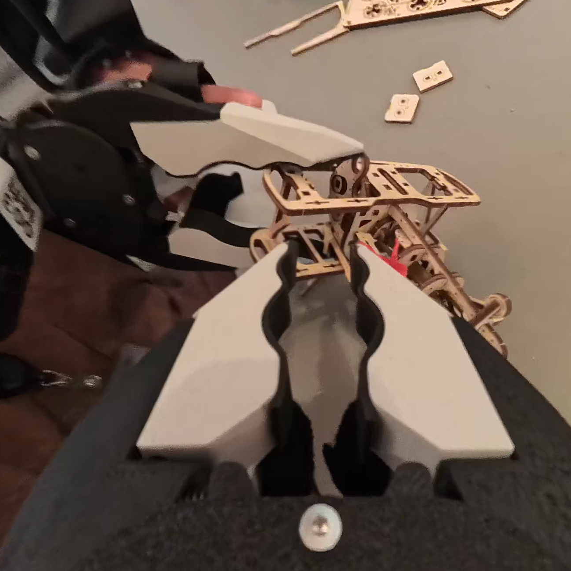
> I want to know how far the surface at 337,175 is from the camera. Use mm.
That's 184mm.
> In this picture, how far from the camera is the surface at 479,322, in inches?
5.2in.
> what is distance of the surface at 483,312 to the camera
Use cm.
Looks like 13.3cm.
